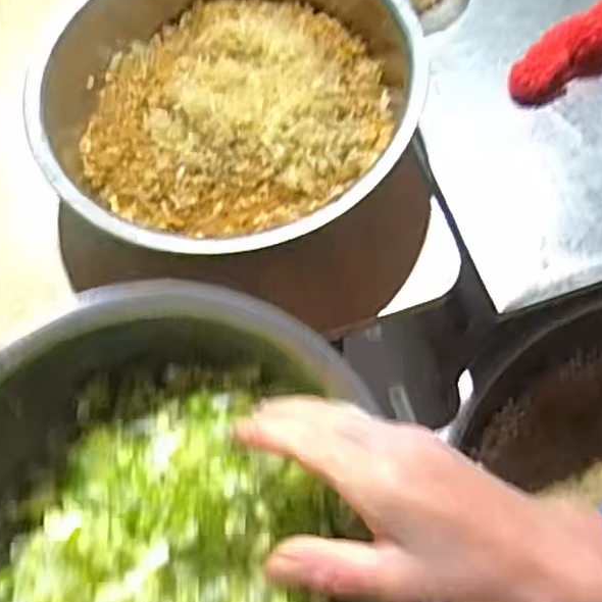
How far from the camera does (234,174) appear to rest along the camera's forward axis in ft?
2.094

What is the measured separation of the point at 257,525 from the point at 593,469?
1.877 feet

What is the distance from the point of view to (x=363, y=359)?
1412 millimetres

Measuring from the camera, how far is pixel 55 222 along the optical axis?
739mm

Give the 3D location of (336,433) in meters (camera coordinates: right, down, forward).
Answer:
(0.017, 0.062, 0.324)

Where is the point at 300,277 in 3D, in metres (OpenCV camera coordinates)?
(0.000, -0.024, 0.681)

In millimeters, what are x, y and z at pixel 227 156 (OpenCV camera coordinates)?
(-67, -132, 637)

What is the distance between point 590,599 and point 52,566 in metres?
0.260

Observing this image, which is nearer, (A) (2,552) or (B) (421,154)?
(A) (2,552)

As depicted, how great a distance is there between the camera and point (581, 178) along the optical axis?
26.62 inches

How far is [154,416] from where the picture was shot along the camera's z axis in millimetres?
403

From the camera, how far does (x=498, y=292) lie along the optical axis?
63.9 cm

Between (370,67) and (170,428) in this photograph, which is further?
(370,67)

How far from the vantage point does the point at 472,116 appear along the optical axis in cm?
71.2

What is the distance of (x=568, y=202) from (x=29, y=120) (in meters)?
0.508

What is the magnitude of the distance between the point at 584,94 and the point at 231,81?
1.189 feet

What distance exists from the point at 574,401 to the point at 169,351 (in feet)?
2.132

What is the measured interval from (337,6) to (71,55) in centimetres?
28.1

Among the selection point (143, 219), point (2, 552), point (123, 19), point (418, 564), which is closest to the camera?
point (418, 564)

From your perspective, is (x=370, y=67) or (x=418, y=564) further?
(x=370, y=67)

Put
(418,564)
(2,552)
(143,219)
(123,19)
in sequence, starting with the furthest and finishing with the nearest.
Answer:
(123,19) > (143,219) > (2,552) > (418,564)

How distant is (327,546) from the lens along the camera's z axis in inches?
12.34

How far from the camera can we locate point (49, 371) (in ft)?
1.336
